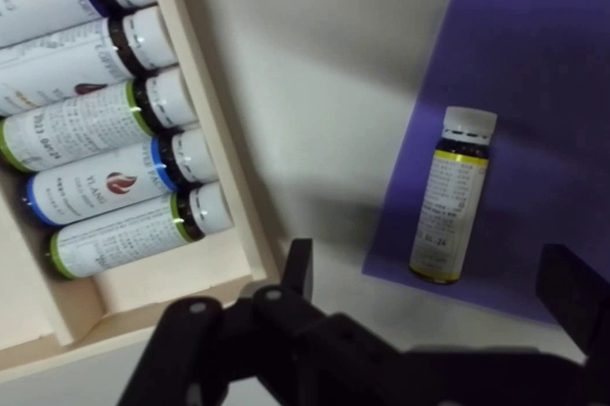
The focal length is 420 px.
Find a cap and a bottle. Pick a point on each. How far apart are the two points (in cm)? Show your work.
Cap: at (168, 95), depth ≈ 16.6 cm
Bottle: at (460, 154), depth ≈ 17.9 cm
Offset in the image plane ≈ 11.9 cm
Depth offset = 17.9 − 16.6 = 1.3 cm
Straight-line distance = √(offset in the image plane² + depth offset²) = √(11.9² + 1.3²) = 12.0 cm
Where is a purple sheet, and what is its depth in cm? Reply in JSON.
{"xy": [591, 71], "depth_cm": 20.0}
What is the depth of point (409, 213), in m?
0.21
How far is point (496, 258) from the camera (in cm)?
21.8
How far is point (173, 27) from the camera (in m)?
0.16
